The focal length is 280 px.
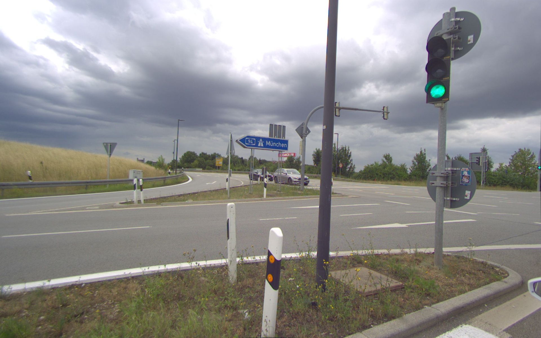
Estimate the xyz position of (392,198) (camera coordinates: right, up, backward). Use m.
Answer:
(6.19, -1.38, -14.34)

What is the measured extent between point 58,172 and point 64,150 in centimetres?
1463

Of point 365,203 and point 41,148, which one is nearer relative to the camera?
point 365,203

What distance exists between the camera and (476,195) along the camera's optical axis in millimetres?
17554

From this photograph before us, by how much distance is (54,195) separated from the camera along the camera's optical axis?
47.3 feet

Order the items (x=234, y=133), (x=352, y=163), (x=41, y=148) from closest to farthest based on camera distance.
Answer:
(x=234, y=133), (x=41, y=148), (x=352, y=163)

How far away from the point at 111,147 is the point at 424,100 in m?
20.8

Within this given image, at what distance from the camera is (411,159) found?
42628 millimetres

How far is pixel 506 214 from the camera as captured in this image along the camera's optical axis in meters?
9.95

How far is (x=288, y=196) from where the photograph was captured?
14441 millimetres

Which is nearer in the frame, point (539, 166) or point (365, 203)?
point (365, 203)

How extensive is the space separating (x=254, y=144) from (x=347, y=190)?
6.86 m

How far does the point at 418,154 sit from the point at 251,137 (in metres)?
33.8

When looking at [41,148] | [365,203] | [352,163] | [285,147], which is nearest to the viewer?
[365,203]

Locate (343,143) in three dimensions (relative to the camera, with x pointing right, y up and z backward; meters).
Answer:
(12.43, 4.61, -48.60)

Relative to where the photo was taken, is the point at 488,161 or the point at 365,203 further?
the point at 488,161

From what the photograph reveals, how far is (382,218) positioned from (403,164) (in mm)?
38065

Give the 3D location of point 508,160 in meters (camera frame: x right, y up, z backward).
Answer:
(31.79, 1.36, -37.33)

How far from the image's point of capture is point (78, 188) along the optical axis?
673 inches

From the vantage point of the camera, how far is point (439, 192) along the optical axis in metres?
4.27

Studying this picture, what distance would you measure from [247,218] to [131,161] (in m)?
29.3

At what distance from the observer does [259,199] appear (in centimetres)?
1312

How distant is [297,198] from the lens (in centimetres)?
1377
